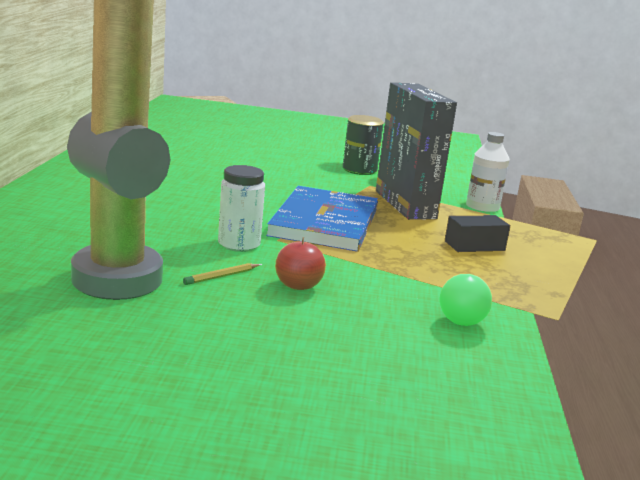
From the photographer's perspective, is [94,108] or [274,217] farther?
[274,217]

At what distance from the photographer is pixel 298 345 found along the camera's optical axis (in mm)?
920

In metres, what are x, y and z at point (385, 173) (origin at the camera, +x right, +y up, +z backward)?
(0.122, 0.124, -1.463)

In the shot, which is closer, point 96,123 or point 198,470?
point 198,470

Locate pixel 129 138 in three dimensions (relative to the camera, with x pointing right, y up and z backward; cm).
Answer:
(-22.2, 11.9, -91.4)

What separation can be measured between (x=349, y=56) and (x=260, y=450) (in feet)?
13.50

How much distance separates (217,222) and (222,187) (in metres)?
0.14

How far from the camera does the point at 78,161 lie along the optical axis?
957 mm

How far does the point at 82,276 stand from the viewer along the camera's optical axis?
97.4cm

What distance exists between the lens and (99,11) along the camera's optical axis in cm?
88.1

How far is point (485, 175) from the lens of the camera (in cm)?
144.4

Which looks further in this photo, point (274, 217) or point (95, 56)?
point (274, 217)

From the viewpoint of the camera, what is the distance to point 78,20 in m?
1.53

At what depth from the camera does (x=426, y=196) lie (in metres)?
1.37

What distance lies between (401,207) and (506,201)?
316.0cm

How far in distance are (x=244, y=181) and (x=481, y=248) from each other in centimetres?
40.7

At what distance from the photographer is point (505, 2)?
4254 millimetres
